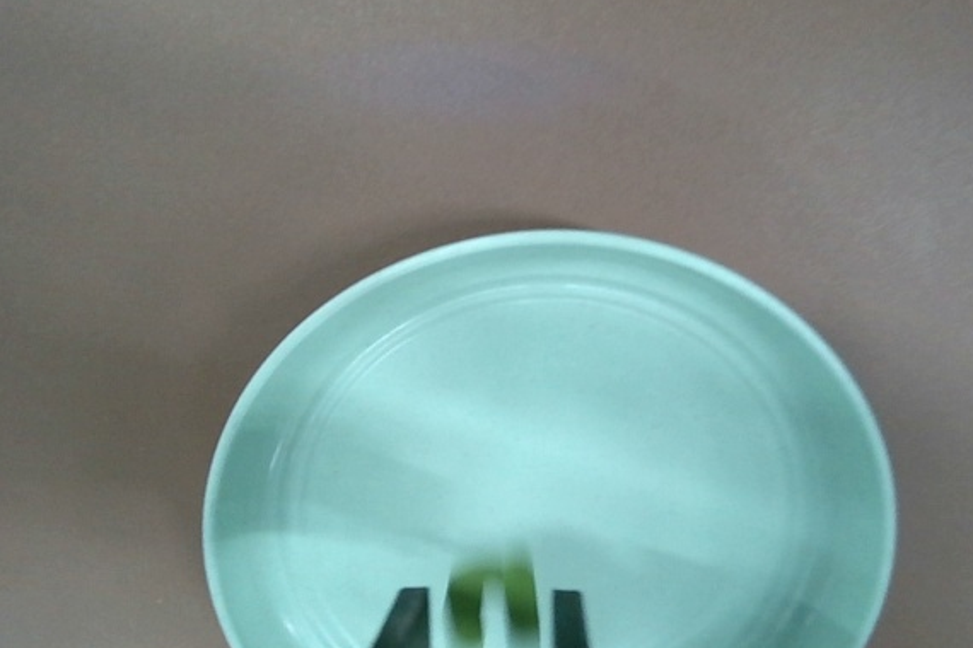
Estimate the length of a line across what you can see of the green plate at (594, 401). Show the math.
Actual size ≈ 19.2 cm
Edges: (212, 594), (871, 418)
Apparent size = √((871 - 212)² + (594 - 418)²) = 682 px
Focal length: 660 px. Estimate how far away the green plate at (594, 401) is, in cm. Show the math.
Distance from the camera = focal length × actual size / apparent size = 660 × 19.2 / 682 = 18.6 cm
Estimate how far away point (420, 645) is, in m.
0.15
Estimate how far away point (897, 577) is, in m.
0.22
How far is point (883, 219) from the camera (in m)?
0.18
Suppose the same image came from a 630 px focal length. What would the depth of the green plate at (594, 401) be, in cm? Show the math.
Distance from the camera = focal length × actual size / apparent size = 630 × 19.2 / 682 = 17.7 cm
